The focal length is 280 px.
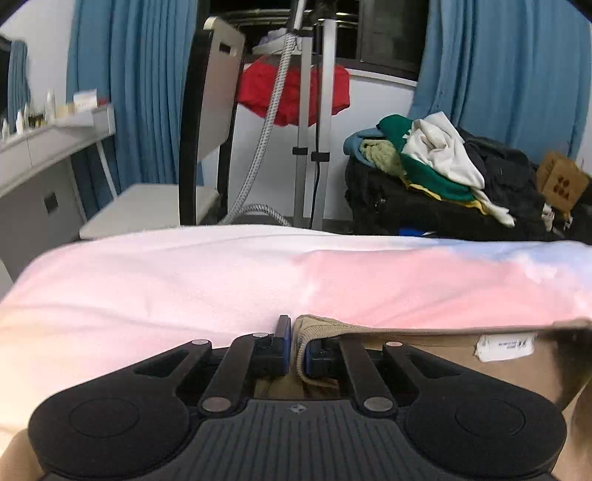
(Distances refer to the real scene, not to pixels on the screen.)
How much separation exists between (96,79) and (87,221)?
35.35 inches

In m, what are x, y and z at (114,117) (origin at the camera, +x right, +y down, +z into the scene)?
(-1.019, -0.763, 1.140)

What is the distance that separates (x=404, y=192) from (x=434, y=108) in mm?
691

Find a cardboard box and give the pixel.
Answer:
(562,180)

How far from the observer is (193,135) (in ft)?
1.759

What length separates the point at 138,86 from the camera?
1.090m

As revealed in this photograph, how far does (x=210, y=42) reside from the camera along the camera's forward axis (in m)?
0.421

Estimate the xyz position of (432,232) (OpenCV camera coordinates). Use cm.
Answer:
(41.3, -7.5, 80.9)

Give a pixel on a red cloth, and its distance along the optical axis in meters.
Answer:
(292, 93), 0.829 meters

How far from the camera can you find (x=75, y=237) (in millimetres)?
1340

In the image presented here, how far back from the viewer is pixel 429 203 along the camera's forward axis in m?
0.777

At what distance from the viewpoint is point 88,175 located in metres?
1.284

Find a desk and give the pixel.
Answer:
(44, 148)

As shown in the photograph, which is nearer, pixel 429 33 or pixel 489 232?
pixel 489 232

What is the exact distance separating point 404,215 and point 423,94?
786 millimetres

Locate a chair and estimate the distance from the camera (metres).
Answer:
[207,122], 0.583 metres

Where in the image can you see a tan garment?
(426, 348)

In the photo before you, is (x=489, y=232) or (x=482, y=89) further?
(x=482, y=89)

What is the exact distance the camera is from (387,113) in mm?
1214

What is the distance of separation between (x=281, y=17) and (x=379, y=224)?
1610 millimetres

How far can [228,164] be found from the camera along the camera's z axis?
0.927 meters

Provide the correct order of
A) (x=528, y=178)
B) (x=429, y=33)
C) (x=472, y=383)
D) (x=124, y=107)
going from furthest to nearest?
1. (x=124, y=107)
2. (x=429, y=33)
3. (x=528, y=178)
4. (x=472, y=383)

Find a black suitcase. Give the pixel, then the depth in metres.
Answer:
(394, 207), 0.827 metres
